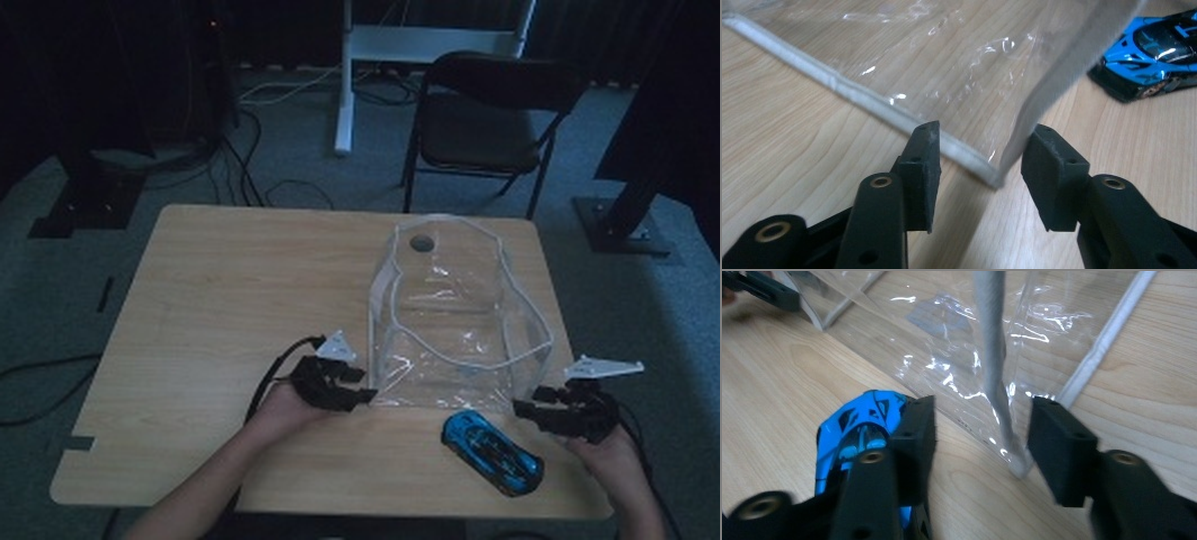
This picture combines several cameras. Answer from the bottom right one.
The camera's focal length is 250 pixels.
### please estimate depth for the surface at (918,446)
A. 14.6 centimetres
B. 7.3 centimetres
B. 7.3 centimetres

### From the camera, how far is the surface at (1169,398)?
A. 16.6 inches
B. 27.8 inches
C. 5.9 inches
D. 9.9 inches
C. 5.9 inches

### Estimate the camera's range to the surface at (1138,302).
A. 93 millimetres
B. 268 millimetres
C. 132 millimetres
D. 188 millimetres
D. 188 millimetres

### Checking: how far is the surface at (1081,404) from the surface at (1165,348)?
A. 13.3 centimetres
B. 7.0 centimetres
B. 7.0 centimetres

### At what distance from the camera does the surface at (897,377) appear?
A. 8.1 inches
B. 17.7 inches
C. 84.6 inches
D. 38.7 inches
A. 8.1 inches

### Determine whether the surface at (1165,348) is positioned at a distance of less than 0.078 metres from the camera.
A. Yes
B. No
B. No

